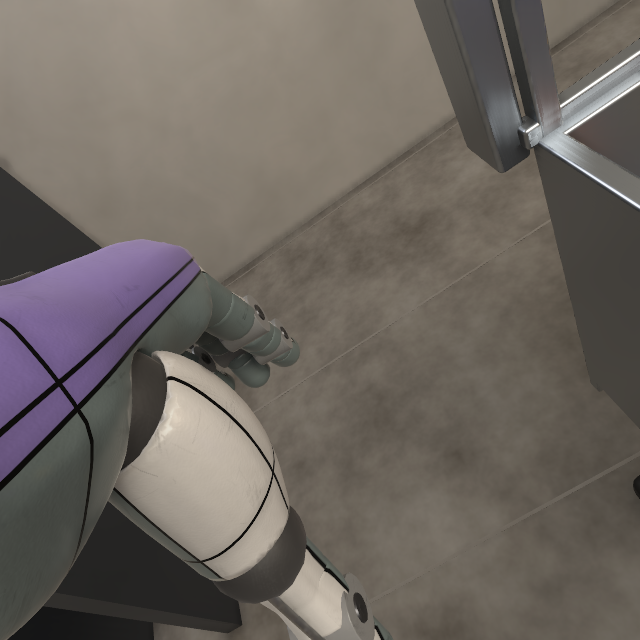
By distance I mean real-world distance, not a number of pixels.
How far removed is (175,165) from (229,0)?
57.1 cm

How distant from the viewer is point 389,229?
6.162 feet

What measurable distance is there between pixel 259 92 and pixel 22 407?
1888mm

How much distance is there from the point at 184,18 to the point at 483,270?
1.218 metres

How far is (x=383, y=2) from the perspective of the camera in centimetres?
168.5

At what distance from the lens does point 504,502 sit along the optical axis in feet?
3.837

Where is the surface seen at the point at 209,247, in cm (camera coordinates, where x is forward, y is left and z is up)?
(210.4, 46.8, 30.7)

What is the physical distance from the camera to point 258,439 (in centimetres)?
9.8

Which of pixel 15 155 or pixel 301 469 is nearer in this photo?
pixel 301 469

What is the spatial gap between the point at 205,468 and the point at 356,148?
205.9 cm

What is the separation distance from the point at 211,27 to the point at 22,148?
0.738m

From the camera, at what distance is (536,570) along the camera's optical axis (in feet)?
3.497

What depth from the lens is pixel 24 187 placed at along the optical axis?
1651mm

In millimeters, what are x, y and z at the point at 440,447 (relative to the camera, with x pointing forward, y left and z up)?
(1319, -320, -339)

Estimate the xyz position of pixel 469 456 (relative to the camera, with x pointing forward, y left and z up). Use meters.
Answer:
(1.268, -0.382, -0.348)

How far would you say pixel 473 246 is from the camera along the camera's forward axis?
1.632 metres

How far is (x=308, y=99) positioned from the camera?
182.2 centimetres

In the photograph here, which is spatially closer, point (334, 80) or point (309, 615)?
point (309, 615)

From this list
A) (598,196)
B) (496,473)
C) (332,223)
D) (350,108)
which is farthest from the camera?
(332,223)

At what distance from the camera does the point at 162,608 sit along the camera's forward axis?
1.120 m

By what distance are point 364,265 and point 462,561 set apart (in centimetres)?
104.1

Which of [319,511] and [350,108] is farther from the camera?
[350,108]

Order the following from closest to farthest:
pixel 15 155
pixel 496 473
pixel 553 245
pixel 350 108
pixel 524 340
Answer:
pixel 496 473 < pixel 524 340 < pixel 553 245 < pixel 15 155 < pixel 350 108
